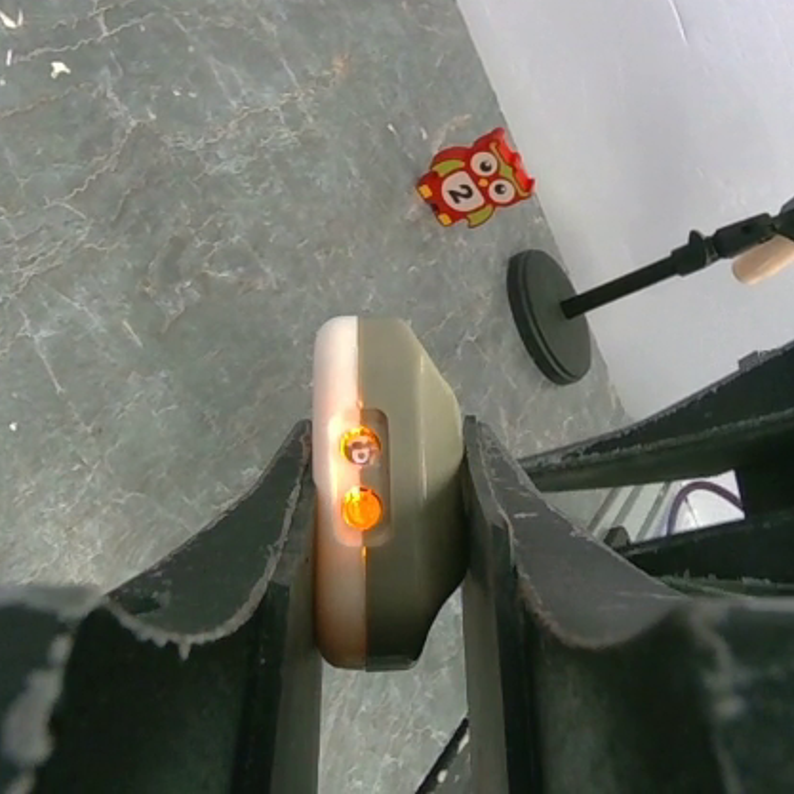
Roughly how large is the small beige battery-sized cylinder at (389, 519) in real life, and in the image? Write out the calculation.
True size ≈ 4.7 cm
Opposite edges: (389, 318), (389, 669)
Apparent size = 669 − 318 = 351 px
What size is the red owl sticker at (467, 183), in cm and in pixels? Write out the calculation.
True size ≈ 7.0 cm
Opposite edges: (429, 205), (519, 155)
Apparent size = √((519 − 429)² + (205 − 155)²) = 103 px
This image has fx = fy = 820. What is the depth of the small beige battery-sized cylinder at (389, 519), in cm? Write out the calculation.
Depth = focal length × true size ÷ apparent size = 820 × 4.7 ÷ 351 = 11.0 cm
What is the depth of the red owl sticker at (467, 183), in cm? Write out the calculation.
Depth = focal length × true size ÷ apparent size = 820 × 7.0 ÷ 103 = 55.7 cm
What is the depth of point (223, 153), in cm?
40.5
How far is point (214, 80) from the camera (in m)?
0.419
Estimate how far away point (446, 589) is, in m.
0.112
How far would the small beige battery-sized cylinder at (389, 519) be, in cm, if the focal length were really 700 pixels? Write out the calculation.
Depth = focal length × true size ÷ apparent size = 700 × 4.7 ÷ 351 = 9.4 cm
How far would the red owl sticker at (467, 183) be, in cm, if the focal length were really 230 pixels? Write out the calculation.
Depth = focal length × true size ÷ apparent size = 230 × 7.0 ÷ 103 = 15.6 cm
